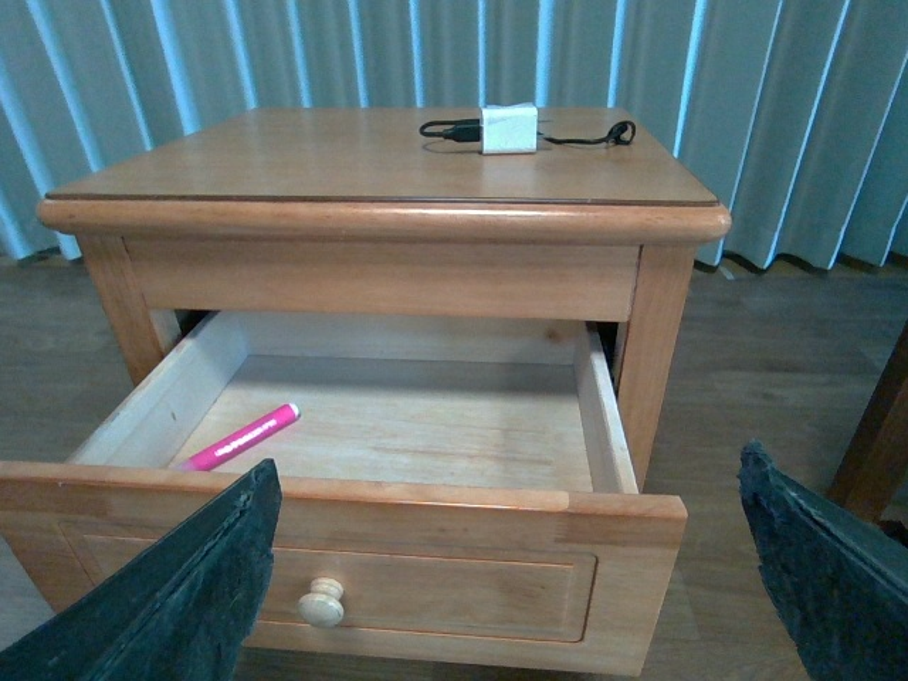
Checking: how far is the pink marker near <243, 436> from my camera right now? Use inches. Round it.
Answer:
Its depth is about 18 inches.
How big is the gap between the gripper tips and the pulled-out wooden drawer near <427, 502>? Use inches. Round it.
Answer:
It measures 7 inches.
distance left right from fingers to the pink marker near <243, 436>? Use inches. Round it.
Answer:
From here, 7 inches left.
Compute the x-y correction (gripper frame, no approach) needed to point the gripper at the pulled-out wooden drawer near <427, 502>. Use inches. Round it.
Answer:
Shift 1 inch left and 5 inches down.
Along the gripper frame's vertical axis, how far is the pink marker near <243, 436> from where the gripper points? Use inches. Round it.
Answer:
Shift 9 inches down.
